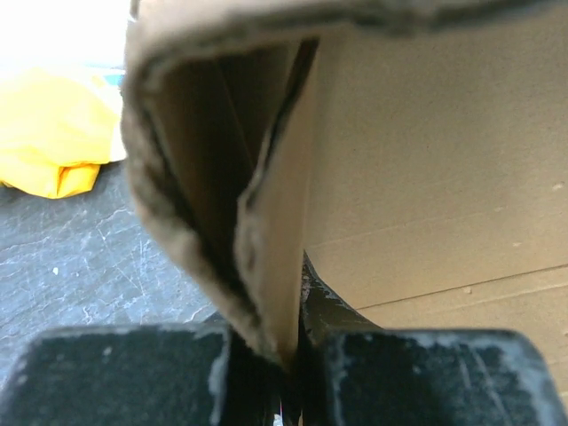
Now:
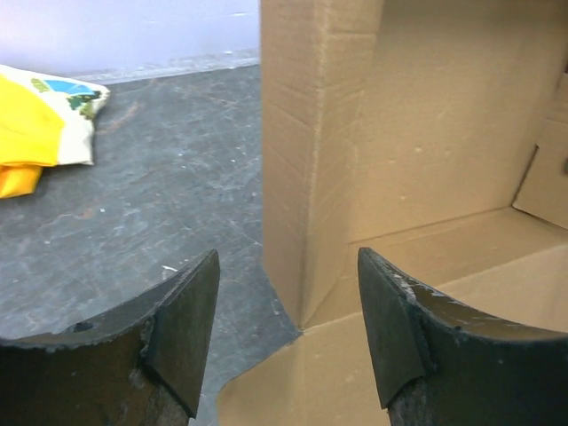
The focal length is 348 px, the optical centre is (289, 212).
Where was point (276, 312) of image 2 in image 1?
hidden
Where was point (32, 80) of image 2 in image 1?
[92, 77]
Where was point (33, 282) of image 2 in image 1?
[90, 277]
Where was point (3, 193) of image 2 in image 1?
[64, 192]
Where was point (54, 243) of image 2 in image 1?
[109, 239]
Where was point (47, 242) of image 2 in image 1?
[104, 238]
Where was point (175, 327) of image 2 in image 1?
on the gripper
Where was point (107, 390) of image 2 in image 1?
on the gripper
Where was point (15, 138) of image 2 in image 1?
[72, 138]
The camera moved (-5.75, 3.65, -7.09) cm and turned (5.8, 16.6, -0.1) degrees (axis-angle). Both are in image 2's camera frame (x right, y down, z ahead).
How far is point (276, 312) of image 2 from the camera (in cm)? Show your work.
In image 1: hidden, so can't triangulate
Depth ≈ 39.7 cm
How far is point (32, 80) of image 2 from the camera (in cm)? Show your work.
In image 1: (92, 77)
Lens distortion: small
Corrected for the turn = (92, 77) rotated by (-5.8, -16.6, 0.1) degrees = (-60, 88)
Shift in x = -60 - 32 = -92 px
Pixels from centre = -60 - 289 = -349 px
Depth = (focal length × move right - pixels from centre × move ahead) / shift = (348 × (-5.75) - (-349) × (-7.09)) / (-92) = (-2001 - 2474.41) / (-92) = -4475.41 / (-92) = 48.6 cm
